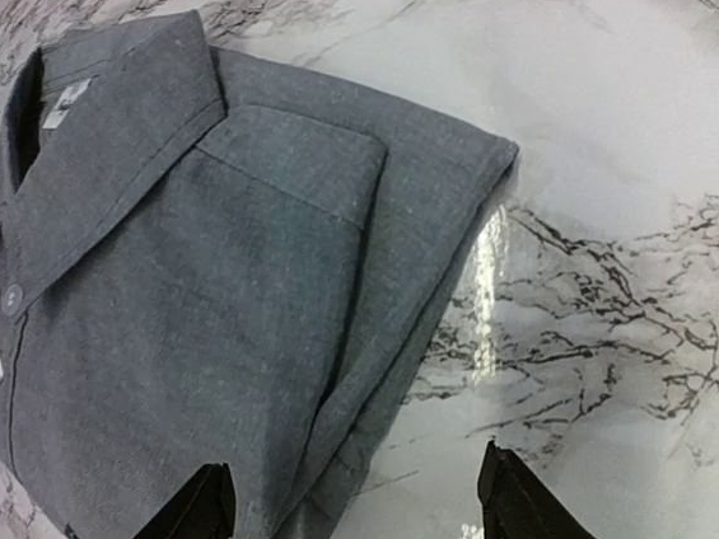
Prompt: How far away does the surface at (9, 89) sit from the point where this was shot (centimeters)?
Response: 24.8

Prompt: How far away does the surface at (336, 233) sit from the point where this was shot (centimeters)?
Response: 11.3

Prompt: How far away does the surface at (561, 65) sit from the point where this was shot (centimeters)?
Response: 11.3

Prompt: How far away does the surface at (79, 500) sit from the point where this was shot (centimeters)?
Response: 12.2

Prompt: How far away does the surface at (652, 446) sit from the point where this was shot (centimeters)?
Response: 9.7

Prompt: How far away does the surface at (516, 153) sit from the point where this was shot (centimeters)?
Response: 11.2

